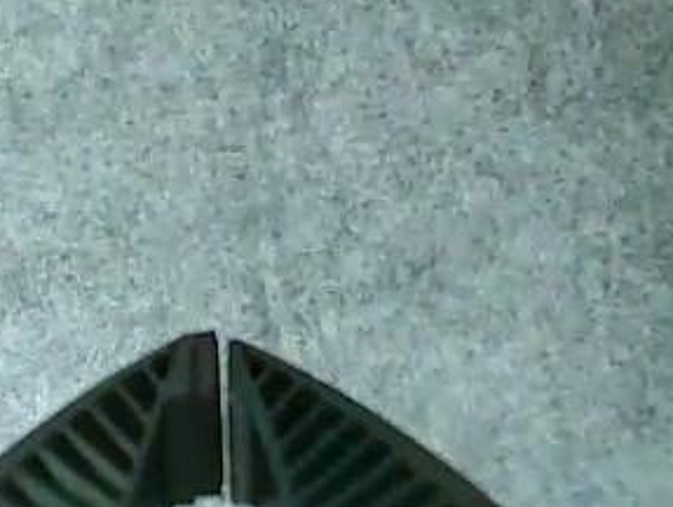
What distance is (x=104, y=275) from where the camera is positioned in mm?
281

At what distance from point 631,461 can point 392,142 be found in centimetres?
9.8

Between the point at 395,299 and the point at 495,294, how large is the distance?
0.99 inches

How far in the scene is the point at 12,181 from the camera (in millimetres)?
281

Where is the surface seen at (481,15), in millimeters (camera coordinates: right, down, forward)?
(36, -59, 260)

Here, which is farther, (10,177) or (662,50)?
(10,177)

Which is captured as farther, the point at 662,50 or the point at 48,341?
the point at 48,341

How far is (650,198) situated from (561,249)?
2.4 centimetres

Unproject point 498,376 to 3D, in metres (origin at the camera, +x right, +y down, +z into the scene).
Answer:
(0.040, 0.031, 0.271)

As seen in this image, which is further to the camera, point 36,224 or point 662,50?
point 36,224

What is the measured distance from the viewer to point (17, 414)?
290mm

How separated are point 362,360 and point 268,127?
0.064 m

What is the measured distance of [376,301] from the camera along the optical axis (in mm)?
272

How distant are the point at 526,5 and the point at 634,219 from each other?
5.8 centimetres

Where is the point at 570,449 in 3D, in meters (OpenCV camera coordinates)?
(0.058, 0.048, 0.271)

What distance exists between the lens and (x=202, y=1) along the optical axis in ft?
0.878

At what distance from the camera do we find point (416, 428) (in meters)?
0.275

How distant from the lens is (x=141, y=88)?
273 millimetres

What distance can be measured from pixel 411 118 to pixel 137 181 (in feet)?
0.242

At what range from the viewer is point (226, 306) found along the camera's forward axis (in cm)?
27.8

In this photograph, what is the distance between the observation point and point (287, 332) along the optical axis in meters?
0.277
